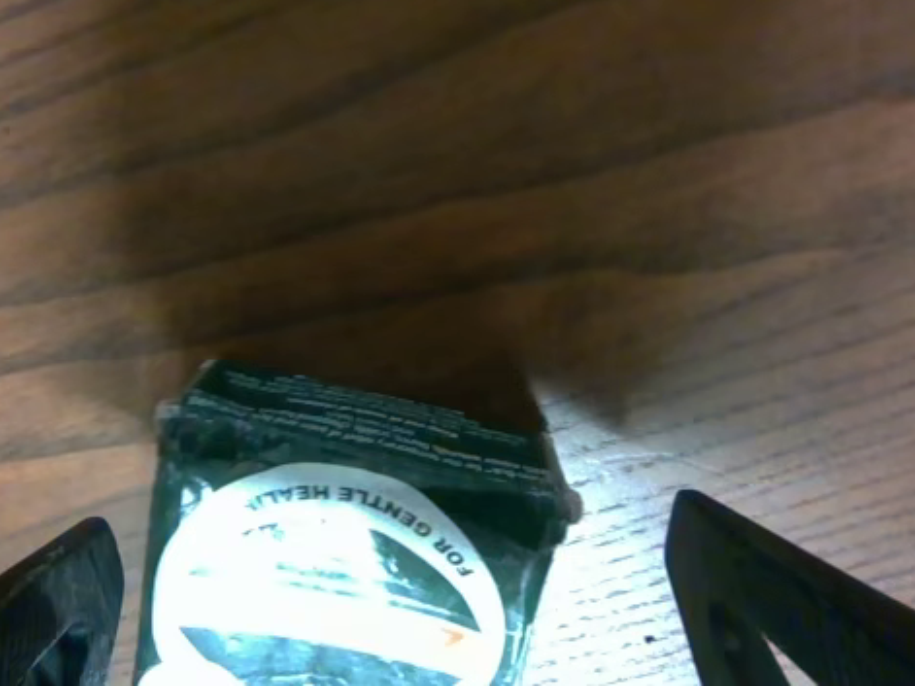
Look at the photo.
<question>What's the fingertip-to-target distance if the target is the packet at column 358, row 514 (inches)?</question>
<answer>0.4 in</answer>
